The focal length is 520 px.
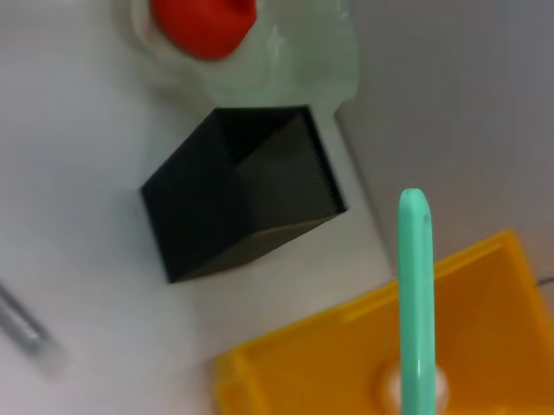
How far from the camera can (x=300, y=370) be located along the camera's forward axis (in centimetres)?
38.5

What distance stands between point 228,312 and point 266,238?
3.76 inches

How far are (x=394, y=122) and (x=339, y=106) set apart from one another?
6.6cm

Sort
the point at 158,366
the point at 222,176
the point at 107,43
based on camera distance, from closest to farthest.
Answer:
the point at 222,176
the point at 158,366
the point at 107,43

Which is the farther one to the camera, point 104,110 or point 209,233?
point 104,110

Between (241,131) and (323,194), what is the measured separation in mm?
63

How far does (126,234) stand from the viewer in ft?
1.143

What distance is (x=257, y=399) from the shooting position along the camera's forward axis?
294 mm

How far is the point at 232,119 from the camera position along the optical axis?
0.967 feet

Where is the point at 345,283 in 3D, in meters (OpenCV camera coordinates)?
(0.054, 0.064, 0.449)

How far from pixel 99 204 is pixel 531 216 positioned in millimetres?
301

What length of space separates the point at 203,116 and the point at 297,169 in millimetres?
121

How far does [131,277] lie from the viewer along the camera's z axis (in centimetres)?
34.0

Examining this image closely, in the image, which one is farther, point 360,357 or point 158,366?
point 360,357

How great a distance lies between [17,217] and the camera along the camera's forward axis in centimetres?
31.3

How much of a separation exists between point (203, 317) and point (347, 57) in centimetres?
26.4

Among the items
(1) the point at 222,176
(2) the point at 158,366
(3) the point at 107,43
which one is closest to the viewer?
(1) the point at 222,176

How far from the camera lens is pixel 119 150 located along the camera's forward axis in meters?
0.368

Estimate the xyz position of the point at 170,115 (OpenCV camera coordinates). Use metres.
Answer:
(-0.086, -0.072, 0.403)

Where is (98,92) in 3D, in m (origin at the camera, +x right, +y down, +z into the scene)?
(-0.131, -0.082, 0.375)

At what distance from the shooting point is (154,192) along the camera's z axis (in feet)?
1.125

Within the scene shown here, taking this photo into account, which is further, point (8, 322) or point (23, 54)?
point (23, 54)

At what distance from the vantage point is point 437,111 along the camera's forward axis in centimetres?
42.7
